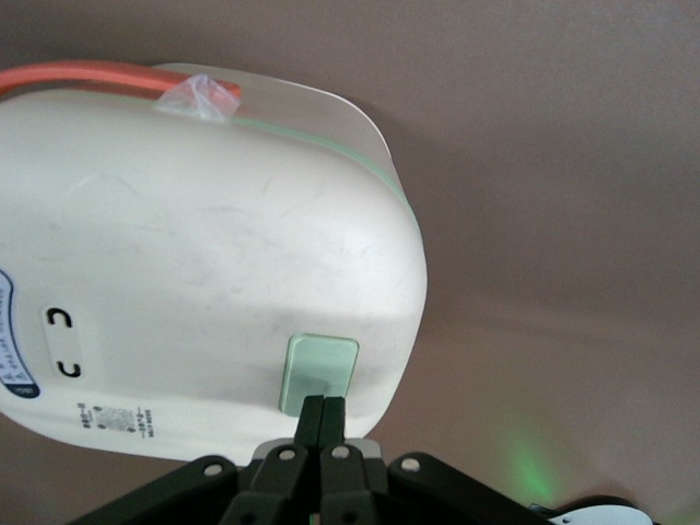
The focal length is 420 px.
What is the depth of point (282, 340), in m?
0.15
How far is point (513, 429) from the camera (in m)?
0.46
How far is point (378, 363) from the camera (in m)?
0.16
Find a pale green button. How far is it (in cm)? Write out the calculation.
Pixel: (319, 366)
Edges: (285, 372), (349, 381)
Span in pixels = √((349 − 285)² + (381 − 372)²) = 65 px
Actual span ≈ 2.5 cm
Depth = focal length × actual span / span in pixels = 420 × 2.5 / 65 = 16.2 cm
